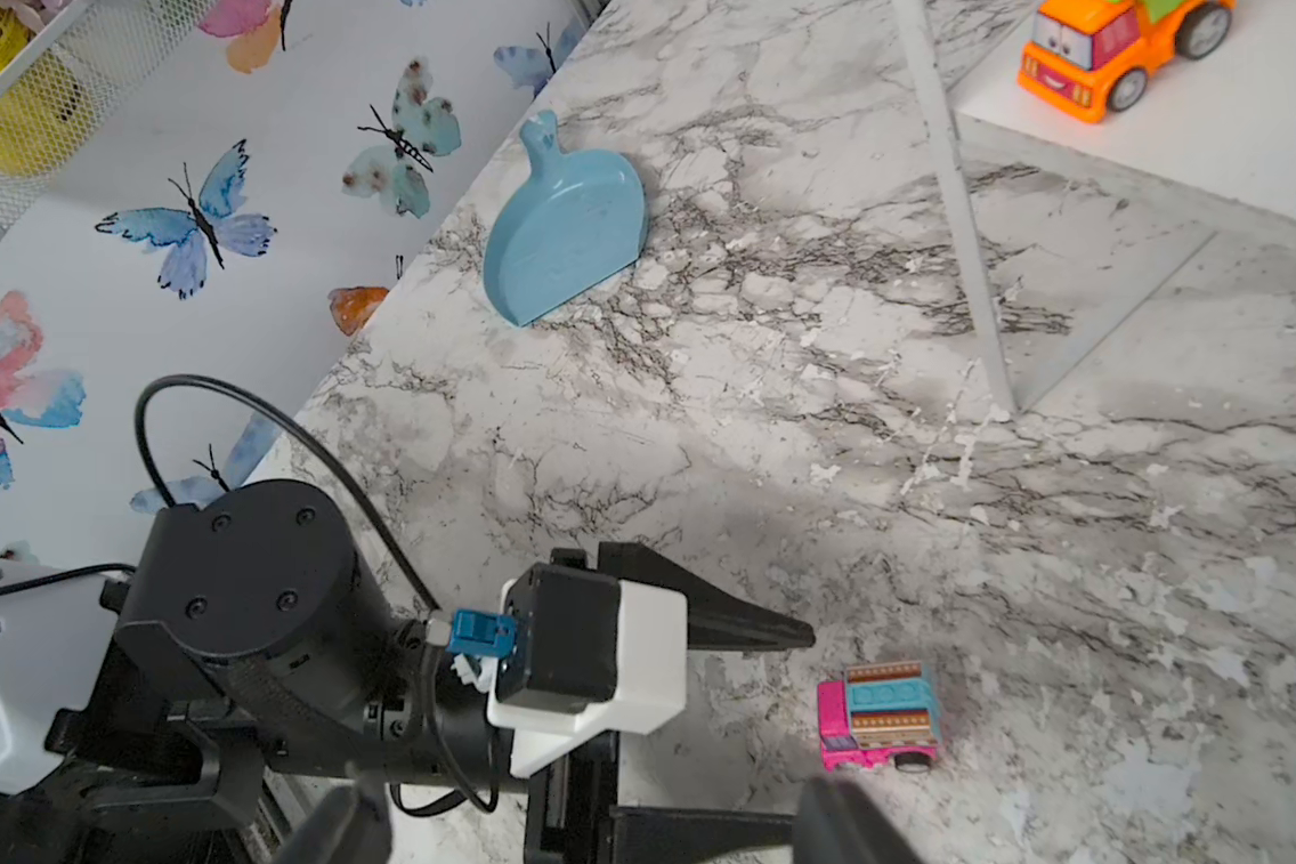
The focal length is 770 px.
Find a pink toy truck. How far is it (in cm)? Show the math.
Position in the image: (879, 718)
Endpoints: (819, 723), (939, 713)
Apparent span = √((939 - 819)² + (723 - 713)²) = 120 px
True span ≈ 4.2 cm
Distance = focal length × true span / apparent span = 770 × 4.2 / 120 = 26.9 cm
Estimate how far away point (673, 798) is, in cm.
33.6
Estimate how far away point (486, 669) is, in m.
0.251
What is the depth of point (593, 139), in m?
0.673
